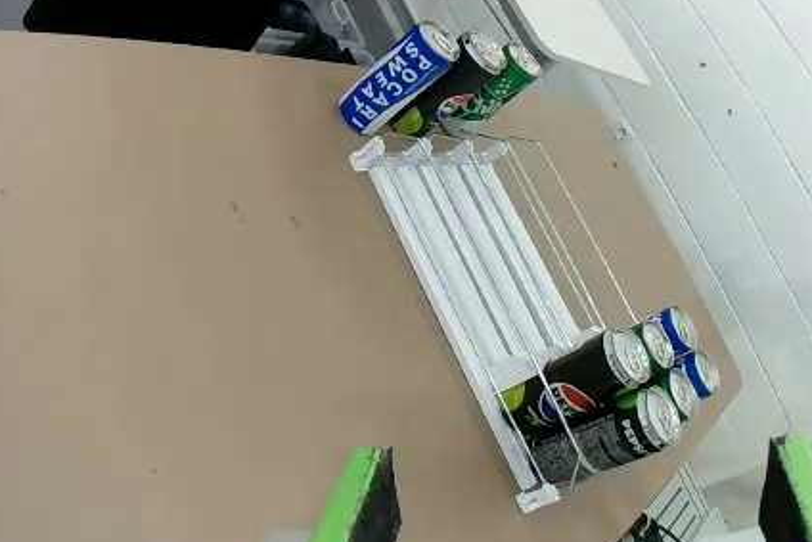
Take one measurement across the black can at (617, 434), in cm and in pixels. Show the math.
Actual span ≈ 13.3 cm
Opposite edges: (542, 472), (674, 406)
Span in pixels = √((674 − 542)² + (472 − 406)²) = 148 px
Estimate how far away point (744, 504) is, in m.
2.031
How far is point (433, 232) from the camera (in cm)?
69.7
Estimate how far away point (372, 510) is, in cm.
12.0
